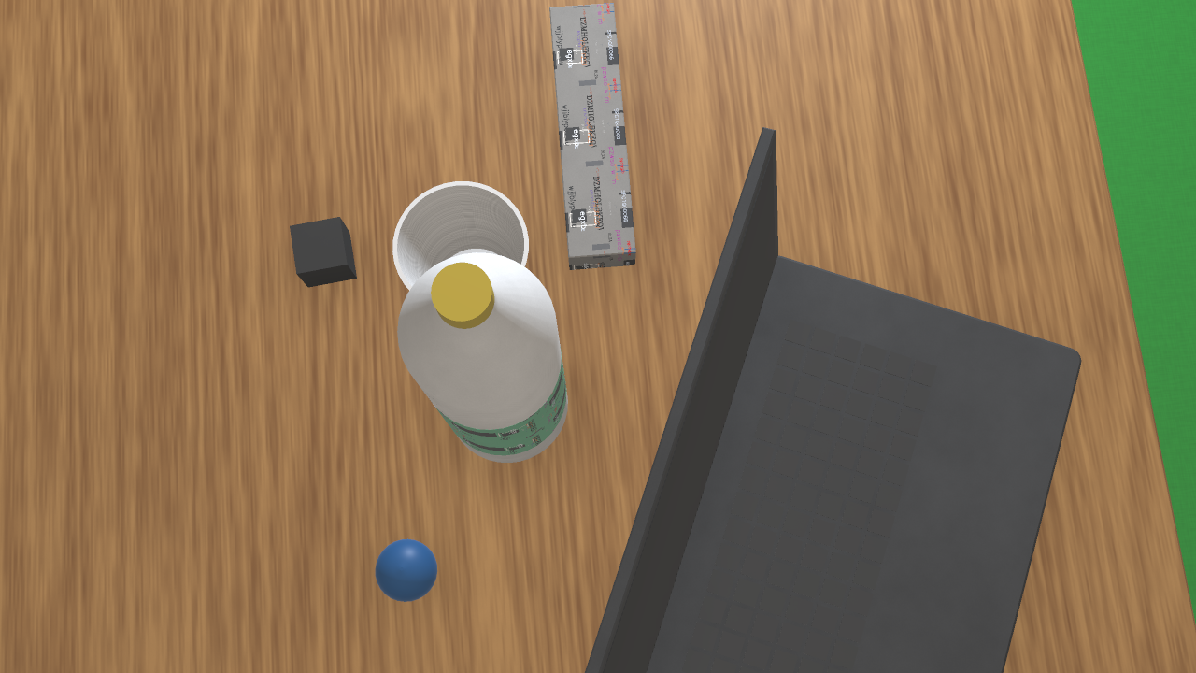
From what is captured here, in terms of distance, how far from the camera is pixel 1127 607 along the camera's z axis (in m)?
0.877

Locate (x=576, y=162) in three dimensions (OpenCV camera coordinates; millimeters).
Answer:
(-16, -129, 920)

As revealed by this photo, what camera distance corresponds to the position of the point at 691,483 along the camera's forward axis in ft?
2.628

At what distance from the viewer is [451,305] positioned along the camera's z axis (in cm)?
60.8

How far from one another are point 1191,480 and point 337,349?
3.864 feet

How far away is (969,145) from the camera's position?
95.7cm

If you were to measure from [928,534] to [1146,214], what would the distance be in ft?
3.246

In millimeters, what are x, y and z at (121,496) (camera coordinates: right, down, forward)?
(-343, 116, 897)

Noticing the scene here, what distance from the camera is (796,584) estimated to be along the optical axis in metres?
0.869

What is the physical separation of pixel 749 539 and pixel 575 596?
130 millimetres

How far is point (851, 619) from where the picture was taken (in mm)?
863

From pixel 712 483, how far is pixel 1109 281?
1.109ft

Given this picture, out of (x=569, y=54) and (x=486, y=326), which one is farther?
(x=569, y=54)

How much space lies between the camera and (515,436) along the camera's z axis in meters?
0.794

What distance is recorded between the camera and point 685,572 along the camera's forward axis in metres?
0.872

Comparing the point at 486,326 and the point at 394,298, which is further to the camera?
the point at 394,298
